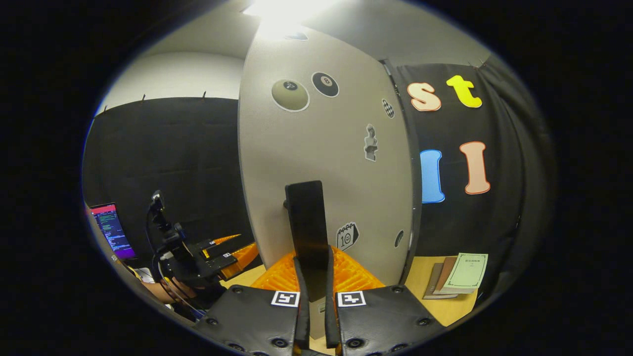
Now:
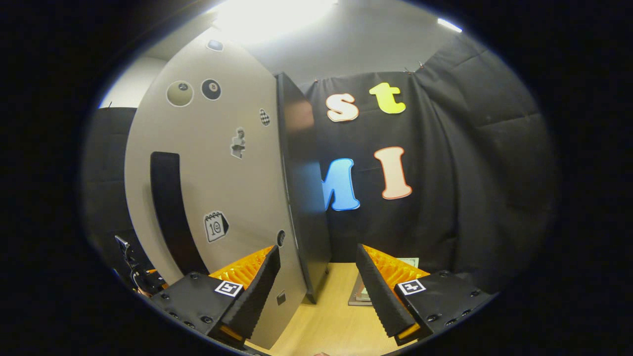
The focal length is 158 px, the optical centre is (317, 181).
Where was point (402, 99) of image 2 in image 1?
[477, 93]
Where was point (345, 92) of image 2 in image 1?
[424, 81]
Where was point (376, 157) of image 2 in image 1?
[461, 151]
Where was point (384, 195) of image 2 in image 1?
[467, 189]
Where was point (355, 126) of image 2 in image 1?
[439, 117]
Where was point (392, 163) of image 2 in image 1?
[476, 158]
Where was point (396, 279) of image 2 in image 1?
on the gripper
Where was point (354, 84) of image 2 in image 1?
[429, 74]
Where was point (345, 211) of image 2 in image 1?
[431, 204]
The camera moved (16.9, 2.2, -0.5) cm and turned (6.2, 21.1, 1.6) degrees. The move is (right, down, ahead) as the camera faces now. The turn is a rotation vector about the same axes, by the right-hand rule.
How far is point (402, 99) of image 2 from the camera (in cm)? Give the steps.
Match in image 1: (477, 93)
Lens distortion: too large to triangulate
Depth ≈ 72.4 cm
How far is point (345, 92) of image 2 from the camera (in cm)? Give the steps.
Match in image 1: (424, 81)
Lens distortion: too large to triangulate
Depth ≈ 84.4 cm
